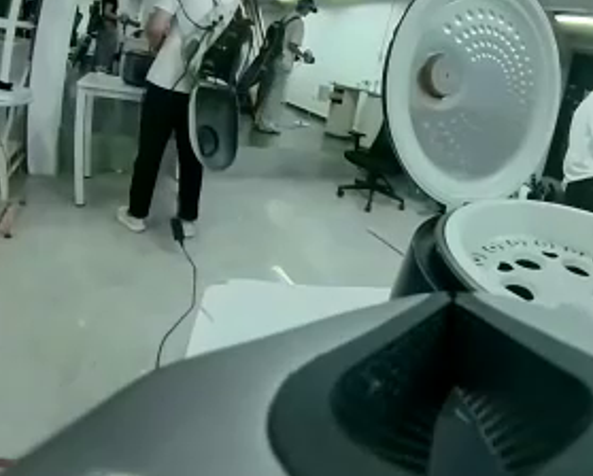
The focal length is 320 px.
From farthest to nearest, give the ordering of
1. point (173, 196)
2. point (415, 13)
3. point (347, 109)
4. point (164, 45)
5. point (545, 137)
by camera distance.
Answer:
point (347, 109)
point (173, 196)
point (164, 45)
point (545, 137)
point (415, 13)

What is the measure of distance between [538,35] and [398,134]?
234mm

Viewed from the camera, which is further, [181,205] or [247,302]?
[181,205]

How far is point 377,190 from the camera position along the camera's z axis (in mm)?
3056

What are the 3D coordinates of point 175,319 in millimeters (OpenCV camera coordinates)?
(-540, 366, 1570)

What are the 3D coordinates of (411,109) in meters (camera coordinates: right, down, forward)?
(0.097, -0.114, 0.262)

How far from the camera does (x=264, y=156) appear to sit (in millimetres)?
3586

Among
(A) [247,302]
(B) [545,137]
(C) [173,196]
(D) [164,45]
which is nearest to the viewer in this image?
(B) [545,137]

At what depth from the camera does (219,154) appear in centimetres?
177.3

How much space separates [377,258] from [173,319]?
1.247 metres

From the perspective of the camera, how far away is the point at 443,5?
215mm

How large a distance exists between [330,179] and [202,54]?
6.766ft

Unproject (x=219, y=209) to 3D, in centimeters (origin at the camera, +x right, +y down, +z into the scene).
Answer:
(-55.4, -19.3, 251.7)

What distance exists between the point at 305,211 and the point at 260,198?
1.270 ft

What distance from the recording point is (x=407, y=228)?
2623 millimetres

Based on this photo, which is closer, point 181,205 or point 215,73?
point 215,73

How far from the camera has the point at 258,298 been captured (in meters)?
0.518

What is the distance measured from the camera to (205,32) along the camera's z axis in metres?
1.501

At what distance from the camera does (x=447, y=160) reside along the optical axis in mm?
296

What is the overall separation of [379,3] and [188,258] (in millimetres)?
4023

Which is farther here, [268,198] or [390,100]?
[268,198]

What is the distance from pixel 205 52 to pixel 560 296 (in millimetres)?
1790

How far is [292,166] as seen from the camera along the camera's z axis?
3.448 meters
